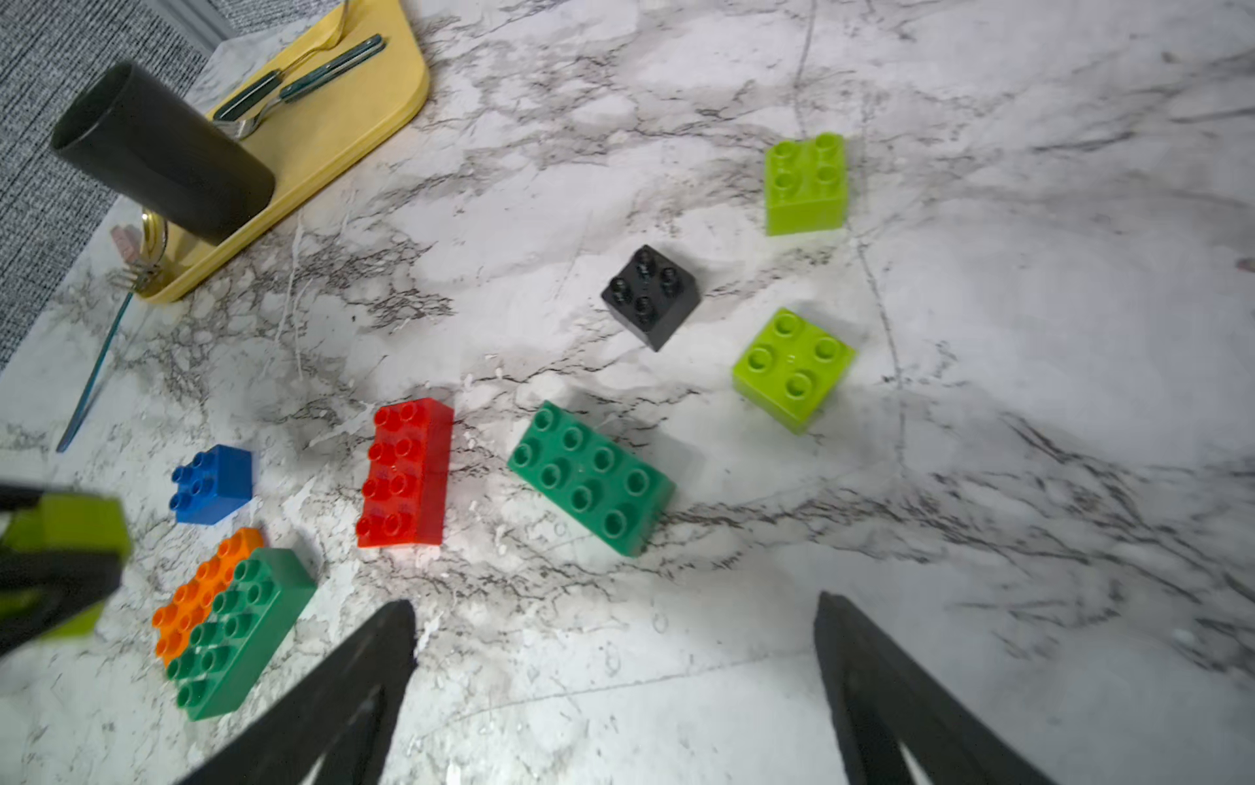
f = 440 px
Any idea how far the dark green brick seen at x=608, y=488 is from the orange brick seen at x=185, y=611 (centimetres)? A rough figure will do. -> 25
Any idea how wide the lime brick seen at x=795, y=361 is (centimetres)? A rough figure will do. -> 3
Tell me how wide the dark green brick seen at x=608, y=488 is. In centimetres, please. A rough figure will do. -> 3
How long would the dark green brick seen at x=608, y=488 be if I held it up to a ruler (centimetres)? A rough figure will do. -> 7
How far away from the viewer does the lime brick seen at x=795, y=361 sit (centimetres)? A rough figure will do. -> 16
I'd like to know which is nearer the camera: the dark green brick seen at x=608, y=488 or the blue brick seen at x=216, y=481. -> dark green brick
